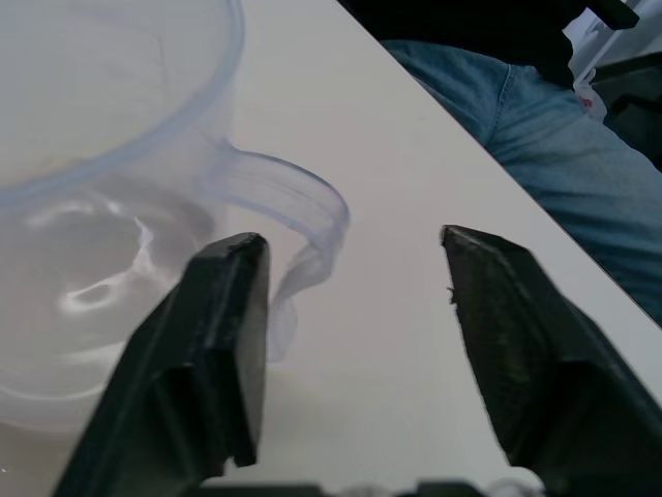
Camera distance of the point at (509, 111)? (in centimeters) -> 58.2 cm
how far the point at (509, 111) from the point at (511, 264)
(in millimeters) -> 594 mm
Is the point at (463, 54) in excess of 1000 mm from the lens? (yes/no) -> no
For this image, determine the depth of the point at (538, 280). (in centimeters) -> 6.9 cm
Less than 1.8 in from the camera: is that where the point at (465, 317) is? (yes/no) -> no
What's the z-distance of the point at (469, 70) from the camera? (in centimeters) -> 57.6 cm
